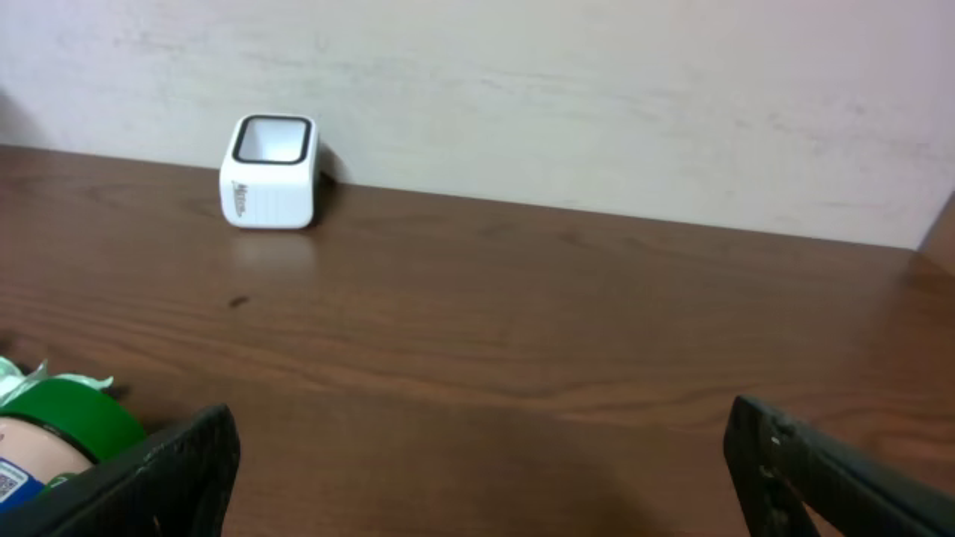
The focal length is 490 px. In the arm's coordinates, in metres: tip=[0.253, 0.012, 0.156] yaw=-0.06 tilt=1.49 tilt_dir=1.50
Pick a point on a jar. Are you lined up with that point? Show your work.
Jar: at (67, 427)
Going straight down, the gripper lands: below the image
Gap right in the image ≈ -0.169 m
Gap up in the image ≈ 0.081 m
Image right, in the arm's axes = (cos(yaw), sin(yaw)) = (cos(-0.06), sin(-0.06)) = (0.998, -0.060)
Image up, in the arm's axes = (-sin(yaw), cos(yaw)) = (0.060, 0.998)
Move = gap right * image right + gap up * image up = -0.169 * (0.998, -0.060) + 0.081 * (0.060, 0.998) = (-0.164, 0.091) m
New position = tip + move = (0.253, 0.012) + (-0.164, 0.091) = (0.089, 0.103) m
Distance to move = sqrt((-0.164)^2 + 0.091^2) = 0.188 m
Lined up (within 0.02 m)? 0.188 >= 0.02, so no
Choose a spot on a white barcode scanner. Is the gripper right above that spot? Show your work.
White barcode scanner: at (266, 173)
Going straight down, the gripper lands: below the image
Gap right in the image ≈ -0.195 m
Gap up in the image ≈ 0.385 m
Image right, in the arm's axes = (cos(yaw), sin(yaw)) = (cos(-0.06), sin(-0.06)) = (0.998, -0.060)
Image up, in the arm's axes = (-sin(yaw), cos(yaw)) = (0.060, 0.998)
Move = gap right * image right + gap up * image up = -0.195 * (0.998, -0.060) + 0.385 * (0.060, 0.998) = (-0.172, 0.396) m
New position = tip + move = (0.253, 0.012) + (-0.172, 0.396) = (0.081, 0.408) m
Distance to move = sqrt((-0.172)^2 + 0.396^2) = 0.432 m
Lined up (within 0.02 m)? 0.432 >= 0.02, so no
